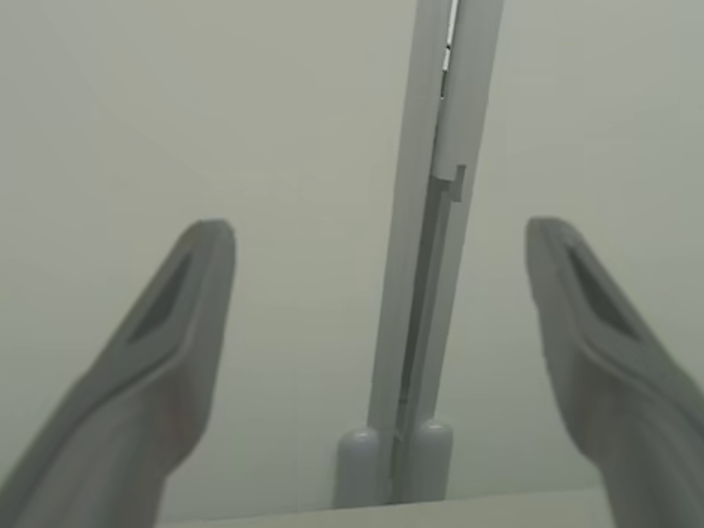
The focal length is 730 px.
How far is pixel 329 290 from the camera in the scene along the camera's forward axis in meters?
0.637

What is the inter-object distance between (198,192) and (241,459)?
0.828 feet

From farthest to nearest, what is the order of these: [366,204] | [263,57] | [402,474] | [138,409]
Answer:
[402,474], [366,204], [263,57], [138,409]

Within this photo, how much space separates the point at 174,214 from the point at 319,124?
0.435 ft

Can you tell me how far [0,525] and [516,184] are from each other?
1.983 ft

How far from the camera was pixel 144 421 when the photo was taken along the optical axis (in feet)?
0.252

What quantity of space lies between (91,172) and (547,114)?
37.2cm

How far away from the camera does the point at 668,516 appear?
0.065m

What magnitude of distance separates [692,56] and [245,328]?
1.492 feet

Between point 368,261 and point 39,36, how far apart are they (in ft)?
1.007

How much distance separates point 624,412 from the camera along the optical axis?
0.073 meters

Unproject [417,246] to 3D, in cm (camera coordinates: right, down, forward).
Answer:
(5.9, -1.5, 64.3)

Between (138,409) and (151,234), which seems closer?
(138,409)

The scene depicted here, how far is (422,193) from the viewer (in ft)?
2.043

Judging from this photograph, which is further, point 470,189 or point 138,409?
point 470,189

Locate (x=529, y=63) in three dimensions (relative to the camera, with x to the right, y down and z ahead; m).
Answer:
(0.149, -0.167, 0.596)

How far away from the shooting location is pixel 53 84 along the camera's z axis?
52.6 centimetres

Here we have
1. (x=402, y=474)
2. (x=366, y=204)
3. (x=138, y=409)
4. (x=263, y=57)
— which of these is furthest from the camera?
(x=402, y=474)

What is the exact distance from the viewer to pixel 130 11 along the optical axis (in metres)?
0.518

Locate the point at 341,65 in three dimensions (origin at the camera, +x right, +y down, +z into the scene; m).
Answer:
(-0.007, -0.155, 0.565)

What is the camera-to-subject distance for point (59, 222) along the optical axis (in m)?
0.564

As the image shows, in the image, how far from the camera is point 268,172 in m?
0.585

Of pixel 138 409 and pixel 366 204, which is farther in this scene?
pixel 366 204
